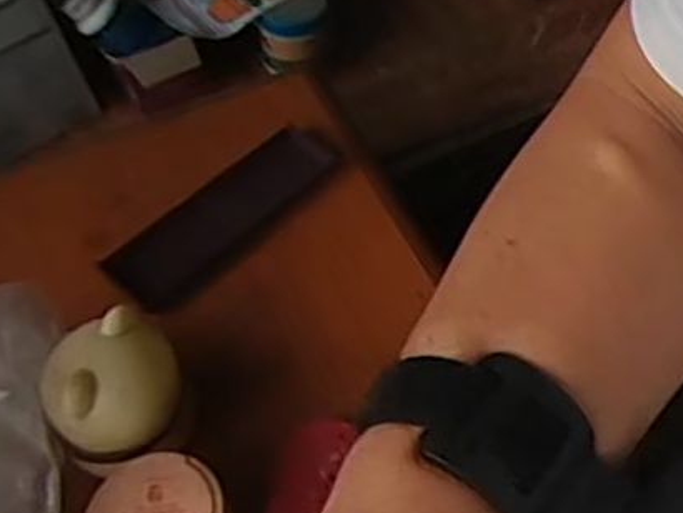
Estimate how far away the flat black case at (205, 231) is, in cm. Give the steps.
Edges: (127, 292), (330, 144)
Actual span ≈ 15.9 cm
Span in pixels = sqrt((330 - 127)^2 + (292 - 144)^2) = 251 px
Focal length ≈ 980 px
Depth = focal length * actual span / span in pixels = 980 * 15.9 / 251 = 62.1 cm
